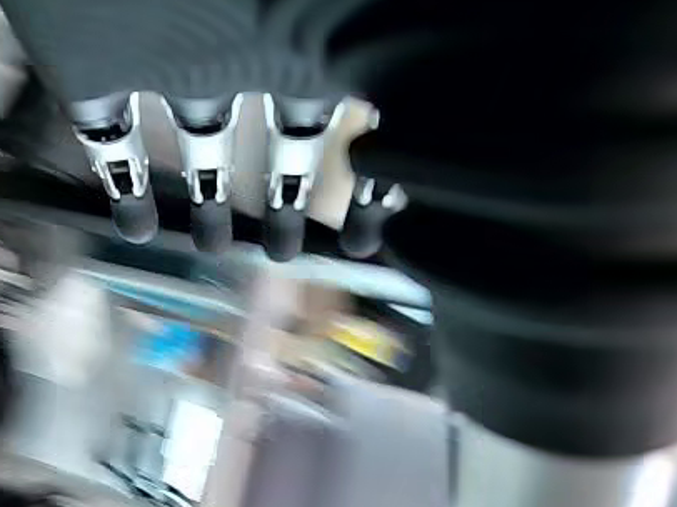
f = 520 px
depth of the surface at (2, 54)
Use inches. Close to 13.2 in.
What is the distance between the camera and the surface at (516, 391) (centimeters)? The depth is 6.4 cm.
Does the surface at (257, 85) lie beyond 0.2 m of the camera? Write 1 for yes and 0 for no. 0
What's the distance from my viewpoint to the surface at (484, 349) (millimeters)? Depth: 64 mm.
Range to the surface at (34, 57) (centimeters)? Maybe 8.6 cm.
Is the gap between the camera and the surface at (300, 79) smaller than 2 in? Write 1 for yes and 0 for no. 0
